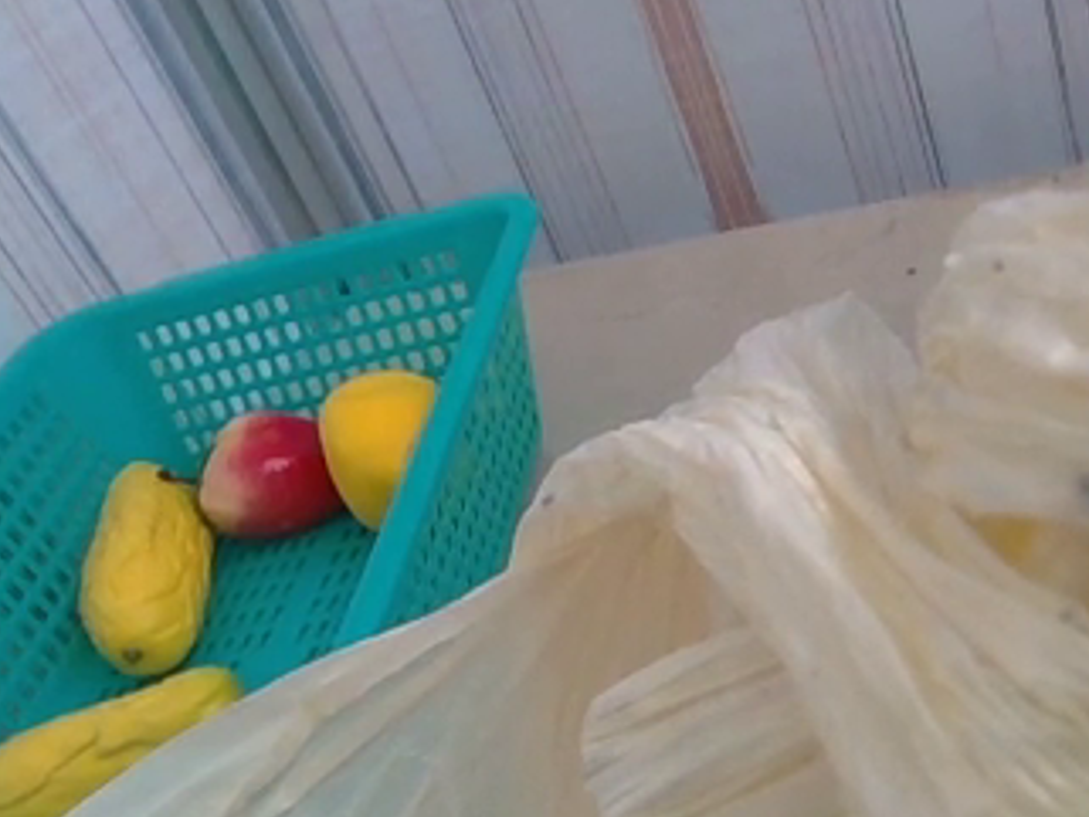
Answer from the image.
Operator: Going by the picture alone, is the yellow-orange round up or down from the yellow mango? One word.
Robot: up
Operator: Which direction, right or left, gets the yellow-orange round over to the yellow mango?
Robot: left
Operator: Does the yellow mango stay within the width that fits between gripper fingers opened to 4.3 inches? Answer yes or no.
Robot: Yes.
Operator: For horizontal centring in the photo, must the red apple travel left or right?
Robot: right
